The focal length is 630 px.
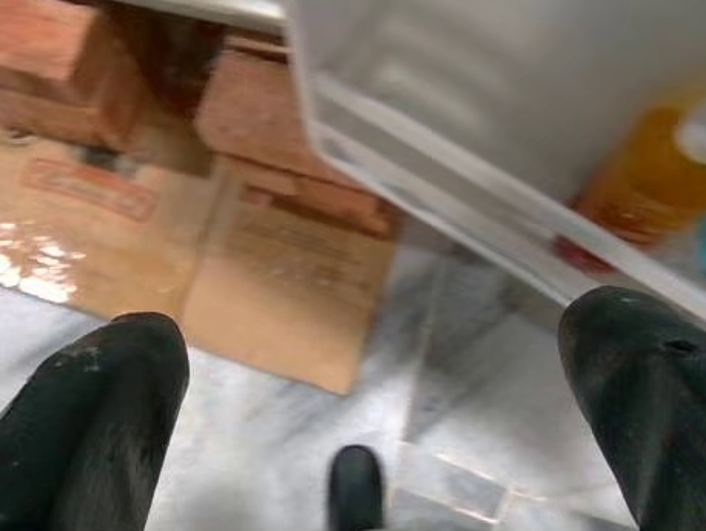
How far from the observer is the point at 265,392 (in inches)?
28.95

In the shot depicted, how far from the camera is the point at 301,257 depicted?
774 mm

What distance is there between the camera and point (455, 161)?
42.5 centimetres

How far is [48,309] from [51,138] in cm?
22.6

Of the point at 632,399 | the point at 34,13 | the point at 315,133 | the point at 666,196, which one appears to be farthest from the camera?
the point at 34,13

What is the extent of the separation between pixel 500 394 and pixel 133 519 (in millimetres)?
689

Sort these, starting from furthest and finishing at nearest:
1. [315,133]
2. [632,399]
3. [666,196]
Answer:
[315,133] > [666,196] > [632,399]

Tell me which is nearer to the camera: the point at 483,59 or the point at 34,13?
the point at 483,59

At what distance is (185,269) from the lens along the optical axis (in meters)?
0.772

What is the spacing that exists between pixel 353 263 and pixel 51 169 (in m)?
0.408

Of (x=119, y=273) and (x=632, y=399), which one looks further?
(x=119, y=273)

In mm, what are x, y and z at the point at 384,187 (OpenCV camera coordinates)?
(25, -62, 511)

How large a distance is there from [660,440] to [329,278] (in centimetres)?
69.3

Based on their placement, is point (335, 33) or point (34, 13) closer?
point (335, 33)

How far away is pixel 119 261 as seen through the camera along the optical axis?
77.4 centimetres

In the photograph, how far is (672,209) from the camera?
1.257 feet

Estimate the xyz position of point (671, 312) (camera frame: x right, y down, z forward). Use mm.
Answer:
(43, 6, 86)

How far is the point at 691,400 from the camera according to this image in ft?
0.226

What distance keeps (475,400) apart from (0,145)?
26.90 inches

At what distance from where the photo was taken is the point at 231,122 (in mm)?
638

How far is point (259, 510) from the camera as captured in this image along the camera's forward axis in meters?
0.700

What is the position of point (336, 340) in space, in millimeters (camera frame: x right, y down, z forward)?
(-20, 89, 745)

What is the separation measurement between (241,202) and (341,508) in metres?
0.385
